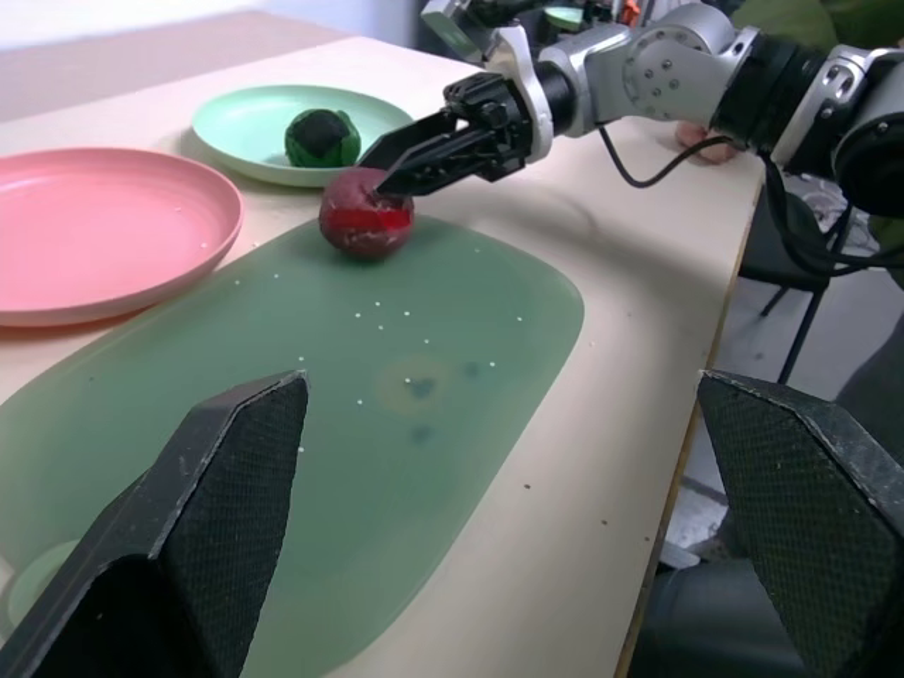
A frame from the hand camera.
The ball — how wide is it in reality, in centimetres? Roughly is fine. Say it as you would aloud. -> six centimetres
What's the depth of the ball in this frame, in centimetres? Roughly is fine. Say it as you would aloud. -> thirty-three centimetres
